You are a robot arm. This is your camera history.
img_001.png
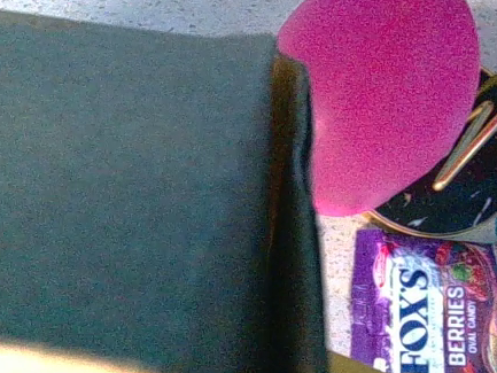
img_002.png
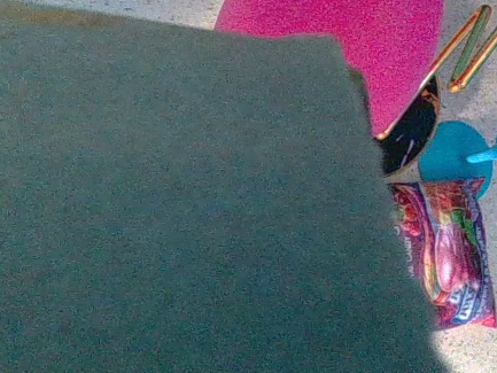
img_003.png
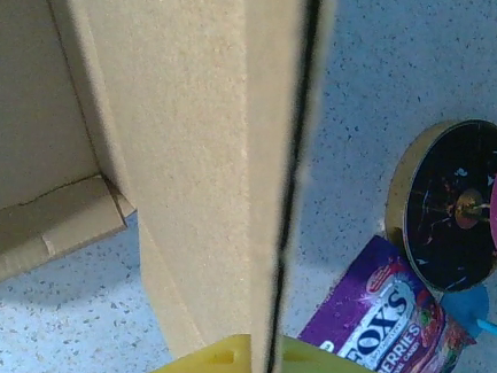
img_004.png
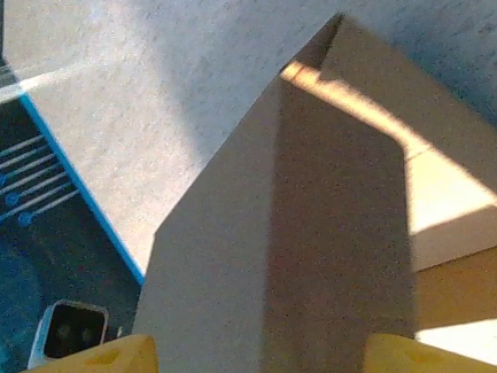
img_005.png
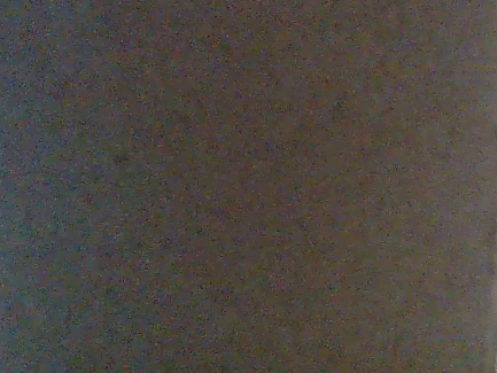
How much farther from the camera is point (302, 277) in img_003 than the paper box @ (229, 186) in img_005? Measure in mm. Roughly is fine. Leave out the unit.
298
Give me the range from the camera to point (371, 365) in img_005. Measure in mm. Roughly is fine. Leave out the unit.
54
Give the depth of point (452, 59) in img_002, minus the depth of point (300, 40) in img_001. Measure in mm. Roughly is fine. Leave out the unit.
261
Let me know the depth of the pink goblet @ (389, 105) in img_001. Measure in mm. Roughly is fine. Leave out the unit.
130
